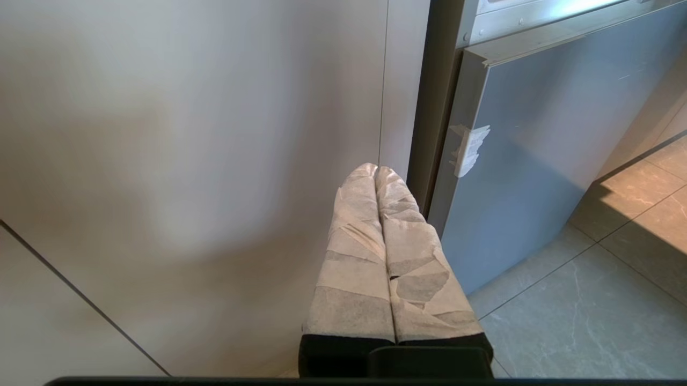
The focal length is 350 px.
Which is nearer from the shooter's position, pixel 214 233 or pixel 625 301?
pixel 214 233

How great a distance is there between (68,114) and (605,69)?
78.8cm

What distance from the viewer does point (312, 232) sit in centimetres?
61.4

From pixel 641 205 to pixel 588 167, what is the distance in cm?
62.0

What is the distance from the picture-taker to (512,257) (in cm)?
102.9

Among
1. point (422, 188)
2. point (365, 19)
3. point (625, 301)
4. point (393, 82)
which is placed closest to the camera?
point (365, 19)

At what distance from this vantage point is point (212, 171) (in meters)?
0.436

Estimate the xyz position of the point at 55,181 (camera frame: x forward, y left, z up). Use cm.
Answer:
(35.2, 27.9, 1.2)

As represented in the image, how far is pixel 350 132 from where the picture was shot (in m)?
0.516

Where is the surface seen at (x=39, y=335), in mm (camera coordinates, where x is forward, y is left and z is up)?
(454, 378, -180)

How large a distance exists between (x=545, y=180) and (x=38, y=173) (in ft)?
2.874

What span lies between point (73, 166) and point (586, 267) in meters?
1.319

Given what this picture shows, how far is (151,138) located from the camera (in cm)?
37.4

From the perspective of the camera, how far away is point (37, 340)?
0.457m

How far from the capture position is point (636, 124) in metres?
1.063

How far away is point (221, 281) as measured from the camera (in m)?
0.570

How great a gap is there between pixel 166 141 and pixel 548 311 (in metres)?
1.094

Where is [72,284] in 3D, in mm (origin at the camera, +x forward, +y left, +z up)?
(432, 322, -110)

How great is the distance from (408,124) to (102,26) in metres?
0.413

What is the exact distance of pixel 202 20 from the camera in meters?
0.330

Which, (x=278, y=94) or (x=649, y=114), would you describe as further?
(x=649, y=114)

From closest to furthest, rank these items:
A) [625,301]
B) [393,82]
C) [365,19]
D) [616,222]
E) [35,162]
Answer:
1. [35,162]
2. [365,19]
3. [393,82]
4. [625,301]
5. [616,222]
